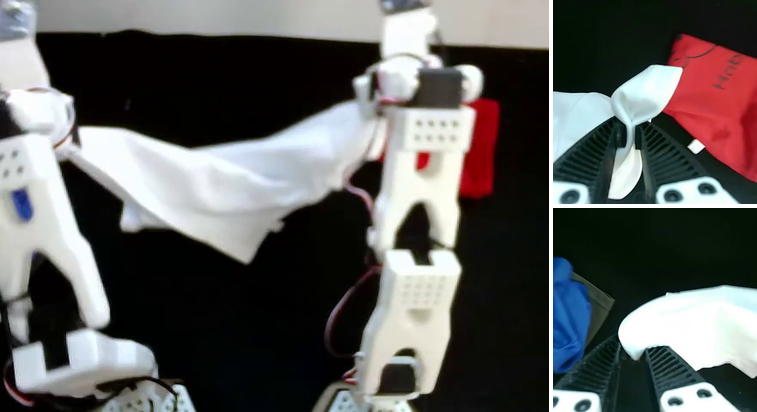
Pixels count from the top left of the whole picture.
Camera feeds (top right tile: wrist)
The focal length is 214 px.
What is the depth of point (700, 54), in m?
0.300
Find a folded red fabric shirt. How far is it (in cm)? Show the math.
Pixel: (733, 113)
Edge pixels: (706, 147), (743, 55)
Size in pixels = √((743 − 706)² + (147 − 55)²) = 99 px
Actual size ≈ 14.1 cm
Distance = focal length × actual size ÷ size in pixels = 214 × 14.1 ÷ 99 = 30.5 cm
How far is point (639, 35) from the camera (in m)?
0.304
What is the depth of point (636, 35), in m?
0.303
